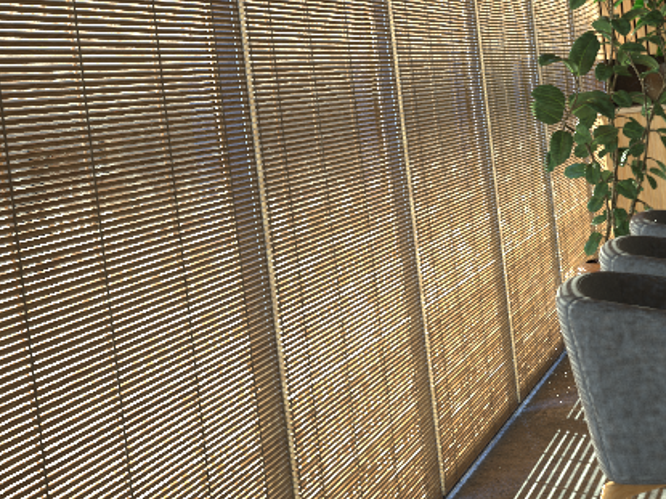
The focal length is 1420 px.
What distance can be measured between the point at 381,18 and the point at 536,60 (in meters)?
3.01

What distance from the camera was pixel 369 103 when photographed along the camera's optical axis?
5166 mm

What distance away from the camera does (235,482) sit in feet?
11.6

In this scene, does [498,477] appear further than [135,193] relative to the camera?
Yes

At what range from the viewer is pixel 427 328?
5.30m

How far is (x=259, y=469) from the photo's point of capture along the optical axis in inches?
145

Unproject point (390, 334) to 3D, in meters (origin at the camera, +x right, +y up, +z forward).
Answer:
(0.20, -0.29, 4.85)

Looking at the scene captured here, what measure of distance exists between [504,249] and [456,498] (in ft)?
5.22

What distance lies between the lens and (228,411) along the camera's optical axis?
3526 mm

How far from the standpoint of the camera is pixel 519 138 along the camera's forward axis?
23.7 ft

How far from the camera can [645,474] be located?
3841 mm

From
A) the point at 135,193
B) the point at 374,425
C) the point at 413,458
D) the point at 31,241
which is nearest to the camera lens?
the point at 31,241

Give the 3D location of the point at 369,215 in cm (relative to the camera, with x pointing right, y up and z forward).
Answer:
(12, 11, 473)

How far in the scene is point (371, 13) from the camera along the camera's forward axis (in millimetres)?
5168

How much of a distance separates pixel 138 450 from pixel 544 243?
488cm

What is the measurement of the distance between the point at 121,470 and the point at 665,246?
9.09ft

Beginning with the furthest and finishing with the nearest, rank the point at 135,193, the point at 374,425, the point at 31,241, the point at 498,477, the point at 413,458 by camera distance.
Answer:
1. the point at 498,477
2. the point at 413,458
3. the point at 374,425
4. the point at 135,193
5. the point at 31,241

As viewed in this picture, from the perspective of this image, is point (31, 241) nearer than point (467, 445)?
Yes

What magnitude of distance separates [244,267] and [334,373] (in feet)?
2.43

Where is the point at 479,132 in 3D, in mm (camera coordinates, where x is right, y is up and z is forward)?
(657, 527, 6366)

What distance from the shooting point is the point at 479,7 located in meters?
6.58

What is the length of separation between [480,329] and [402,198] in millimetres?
1178
